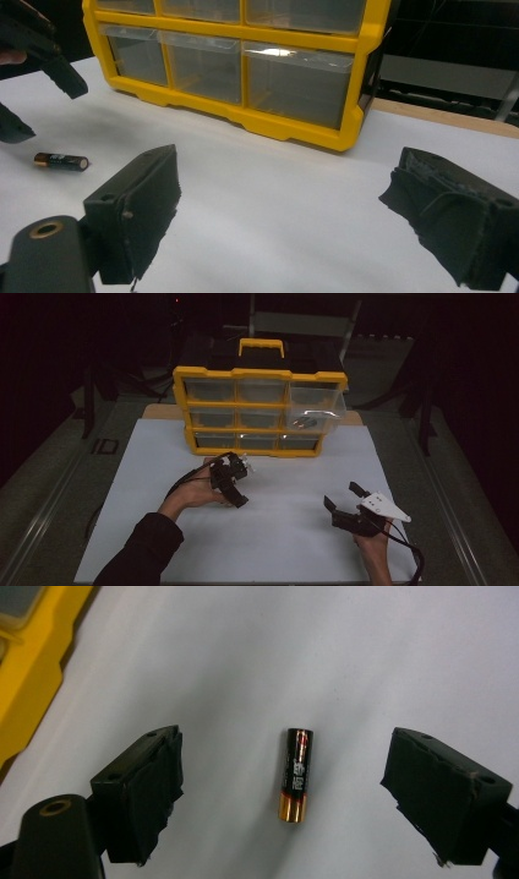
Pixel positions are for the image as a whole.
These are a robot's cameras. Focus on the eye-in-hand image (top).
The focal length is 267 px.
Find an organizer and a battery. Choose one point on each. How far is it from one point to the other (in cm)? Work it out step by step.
Organizer: at (294, 128), depth: about 29.4 cm
Battery: at (61, 161), depth: about 25.7 cm
Difference in the image plane: about 23.3 cm
Depth difference = 29.4 - 25.7 = 3.7 cm
Total distance = sqrt(difference in the image plane^2 + depth difference^2) = sqrt(23.3^2 + 3.7^2) = 23.6 cm
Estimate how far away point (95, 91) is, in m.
0.433
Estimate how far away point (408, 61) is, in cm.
158.2
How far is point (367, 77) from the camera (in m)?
0.266
